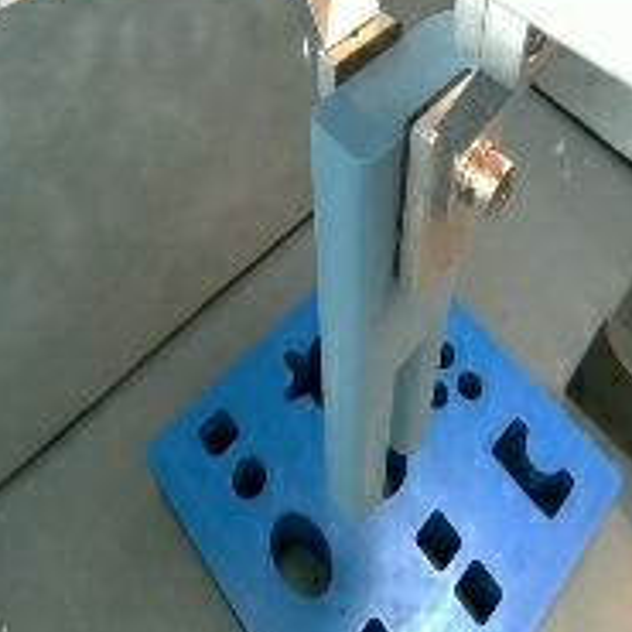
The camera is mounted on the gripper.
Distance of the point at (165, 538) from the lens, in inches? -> 15.0 in.
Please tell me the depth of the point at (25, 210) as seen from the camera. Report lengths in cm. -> 39.0 cm.
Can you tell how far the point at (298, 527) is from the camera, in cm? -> 35.1 cm.
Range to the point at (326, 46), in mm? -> 126 mm.
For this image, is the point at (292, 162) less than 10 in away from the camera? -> No.
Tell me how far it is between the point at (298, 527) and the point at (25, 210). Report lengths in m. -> 0.253 m.
